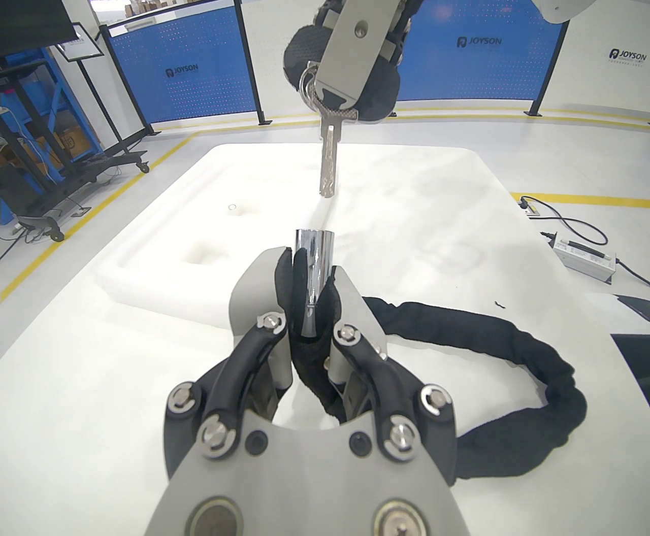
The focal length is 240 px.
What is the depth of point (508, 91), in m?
2.227
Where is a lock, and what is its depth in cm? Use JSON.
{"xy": [315, 254], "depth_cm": 11.5}
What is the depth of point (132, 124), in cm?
280.0
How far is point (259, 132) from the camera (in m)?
2.619
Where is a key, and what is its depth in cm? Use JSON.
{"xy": [328, 162], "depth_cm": 11.7}
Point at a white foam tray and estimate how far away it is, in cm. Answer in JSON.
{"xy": [153, 285], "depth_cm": 22.3}
